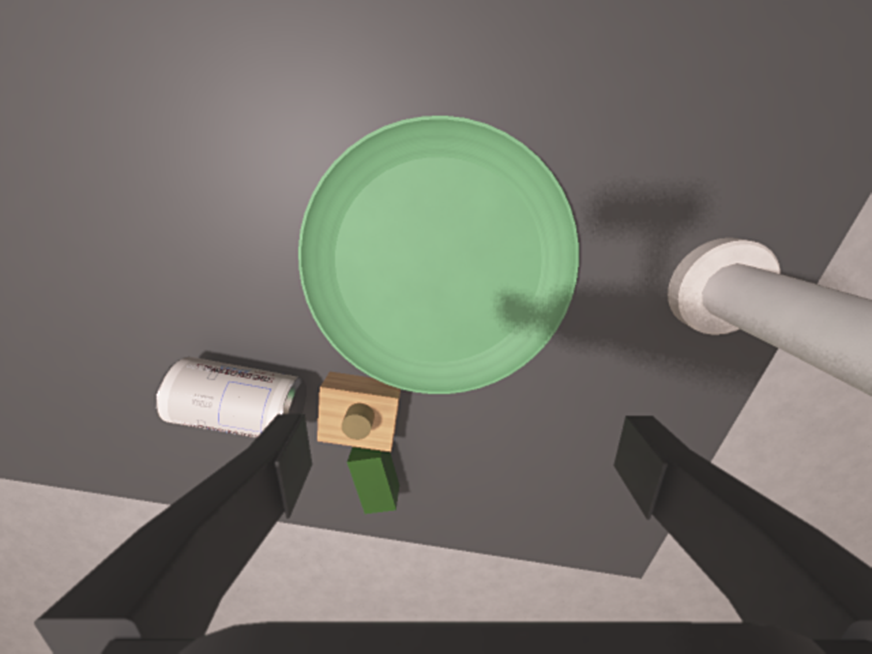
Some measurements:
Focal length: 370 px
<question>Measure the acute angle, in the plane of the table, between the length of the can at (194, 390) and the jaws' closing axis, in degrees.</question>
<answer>11</answer>
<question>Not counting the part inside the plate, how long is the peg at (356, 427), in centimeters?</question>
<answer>2.1</answer>
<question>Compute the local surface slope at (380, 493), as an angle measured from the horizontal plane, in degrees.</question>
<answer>0</answer>
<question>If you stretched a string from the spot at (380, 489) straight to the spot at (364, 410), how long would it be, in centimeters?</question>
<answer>11.0</answer>
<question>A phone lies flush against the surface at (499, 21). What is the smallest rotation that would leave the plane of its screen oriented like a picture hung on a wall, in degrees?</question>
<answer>90</answer>
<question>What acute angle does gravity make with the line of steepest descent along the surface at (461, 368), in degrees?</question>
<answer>63</answer>
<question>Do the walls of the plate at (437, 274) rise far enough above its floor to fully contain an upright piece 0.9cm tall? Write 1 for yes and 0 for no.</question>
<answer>1</answer>
